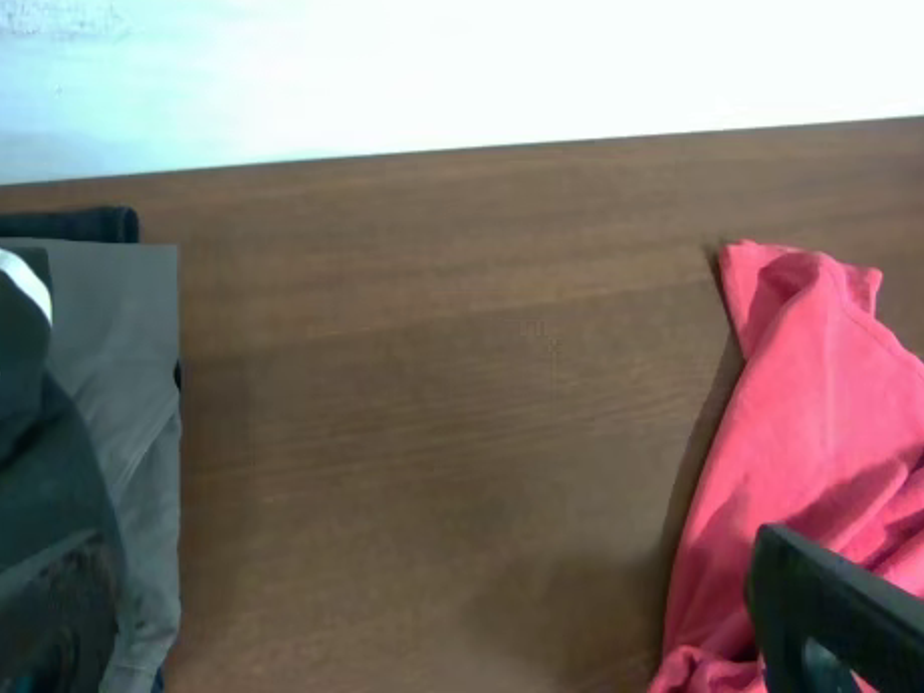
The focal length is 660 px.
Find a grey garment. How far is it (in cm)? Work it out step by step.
Pixel: (115, 338)
Opposite edges: (87, 243), (175, 635)
Apparent span = sqrt((175 - 87)**2 + (635 - 243)**2) = 402 px
True span ~ 21.0 cm
Depth = focal length * true span / apparent span = 660 * 21.0 / 402 = 34.5 cm
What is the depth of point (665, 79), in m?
0.513
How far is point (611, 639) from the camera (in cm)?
38.2
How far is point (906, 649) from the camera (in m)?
0.064
